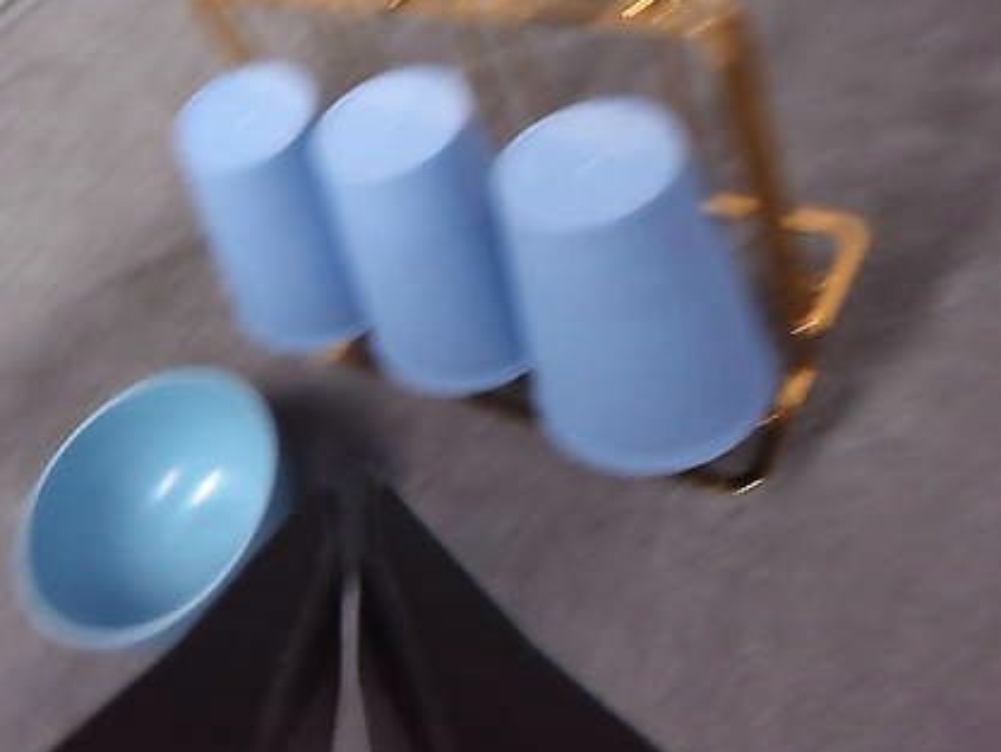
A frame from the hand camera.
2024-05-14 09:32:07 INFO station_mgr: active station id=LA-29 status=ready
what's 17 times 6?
102
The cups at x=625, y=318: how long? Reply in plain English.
It measures roughly 12.3 centimeters.
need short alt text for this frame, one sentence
Blurry wrist-camera view of blue cups upside down by a gold-coloured rack, with a light blue bowl near a black gripper.
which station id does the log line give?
LA-29
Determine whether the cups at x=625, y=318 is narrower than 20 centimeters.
Yes.
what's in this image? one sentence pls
A black gripper points at a greyish surface holding a light blue bowl and three upturned blue cups along a gold-coloured wire rack.
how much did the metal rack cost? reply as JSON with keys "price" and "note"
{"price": null, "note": "can't tell the price from a photo"}
